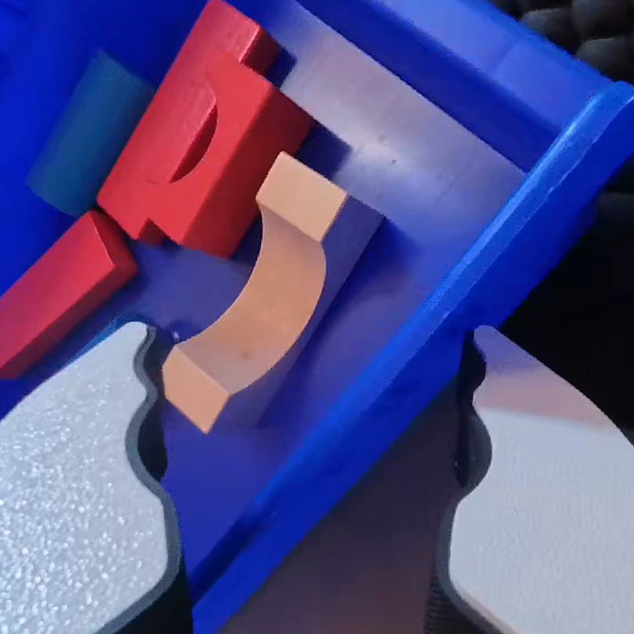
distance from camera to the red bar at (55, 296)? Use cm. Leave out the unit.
26.4
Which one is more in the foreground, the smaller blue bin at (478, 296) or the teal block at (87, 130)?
smaller blue bin
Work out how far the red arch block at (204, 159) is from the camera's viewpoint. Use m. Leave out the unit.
0.217
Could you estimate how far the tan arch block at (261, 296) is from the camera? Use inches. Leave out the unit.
8.5
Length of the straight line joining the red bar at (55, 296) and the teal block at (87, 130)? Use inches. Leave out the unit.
2.7
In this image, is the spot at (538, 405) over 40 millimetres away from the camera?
yes
